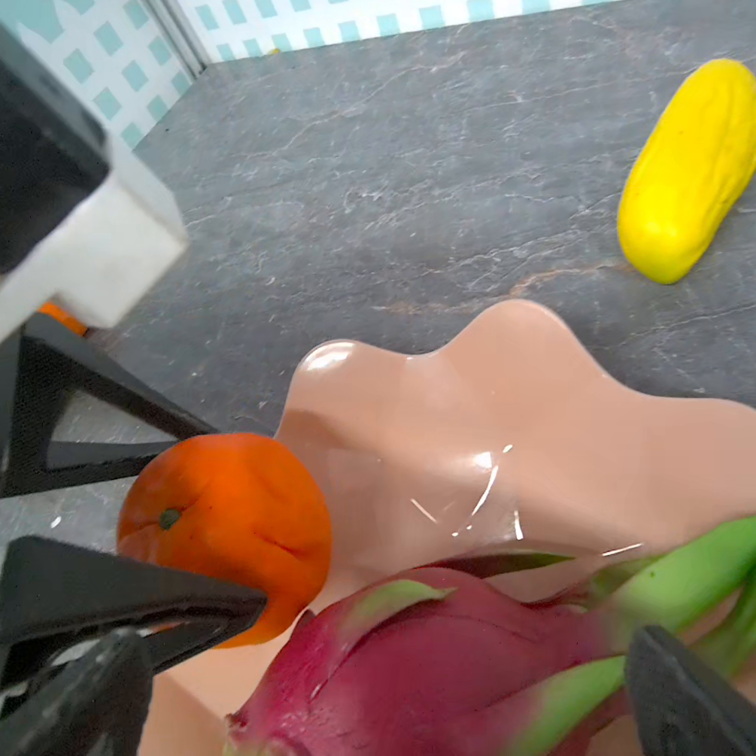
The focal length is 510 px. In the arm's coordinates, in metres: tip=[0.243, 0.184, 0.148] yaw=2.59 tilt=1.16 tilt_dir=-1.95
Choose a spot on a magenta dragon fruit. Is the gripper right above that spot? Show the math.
Magenta dragon fruit: pixel (420, 687)
Spot straight below the gripper: (457, 702)
Offset right in the picture ≈ -0.009 m
Offset up in the picture ≈ 0.004 m
Picture right, in the arm's axes = (cos(yaw), sin(yaw)) = (cos(2.59), sin(2.59)) = (-0.852, 0.524)
Picture up, in the arm's axes = (-sin(yaw), cos(yaw)) = (-0.524, -0.852)
Move = offset right · picture right + offset up · picture up = -0.009 · (-0.852, 0.524) + 0.004 · (-0.524, -0.852) = (0.006, -0.008) m
Goal = tip + move = (0.243, 0.184) + (0.006, -0.008) = (0.249, 0.176) m
Length of the move = √(0.006² + (-0.008)²) = 0.010 m
Lined up (within 0.02 m)? 0.010 < 0.02, so yes
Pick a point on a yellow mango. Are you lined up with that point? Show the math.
Yellow mango: pixel (690, 170)
Spot straight below the gripper: (457, 702)
Offset right in the picture ≈ 0.131 m
Offset up in the picture ≈ 0.212 m
Picture right, in the arm's axes = (cos(yaw), sin(yaw)) = (cos(2.59), sin(2.59)) = (-0.852, 0.524)
Picture up, in the arm's axes = (-sin(yaw), cos(yaw)) = (-0.524, -0.852)
Move = offset right · picture right + offset up · picture up = 0.131 · (-0.852, 0.524) + 0.212 · (-0.524, -0.852) = (-0.223, -0.112) m
Goal = tip + move = (0.243, 0.184) + (-0.223, -0.112) = (0.020, 0.072) m
Length of the move = √((-0.223)² + (-0.112)²) = 0.250 m
Lined up (within 0.02 m)? 0.250 ≥ 0.02, so no
